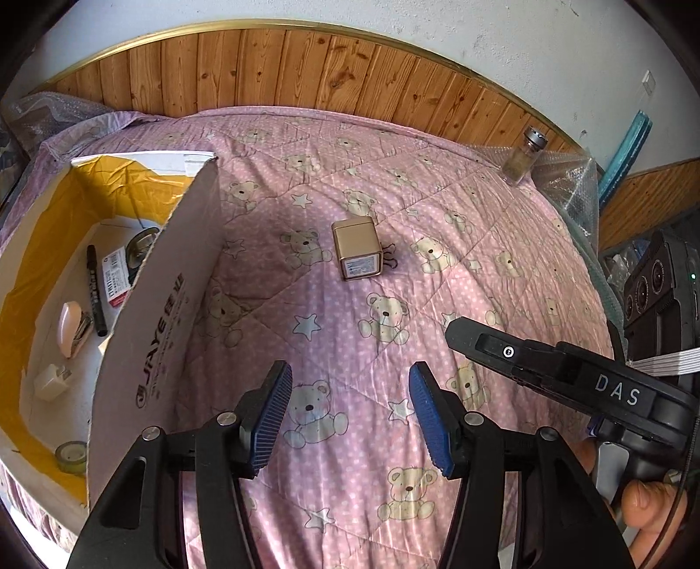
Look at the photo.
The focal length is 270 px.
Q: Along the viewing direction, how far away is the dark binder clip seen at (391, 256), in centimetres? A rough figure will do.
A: 34 centimetres
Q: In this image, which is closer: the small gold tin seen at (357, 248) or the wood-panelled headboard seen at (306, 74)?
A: The small gold tin
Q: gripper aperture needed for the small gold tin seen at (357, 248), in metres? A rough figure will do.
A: 0.05 metres
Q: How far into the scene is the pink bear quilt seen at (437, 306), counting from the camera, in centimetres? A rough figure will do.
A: 32 centimetres
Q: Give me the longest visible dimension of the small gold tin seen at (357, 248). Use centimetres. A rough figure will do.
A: 7 centimetres
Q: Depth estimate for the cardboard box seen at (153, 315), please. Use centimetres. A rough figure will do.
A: 14 centimetres
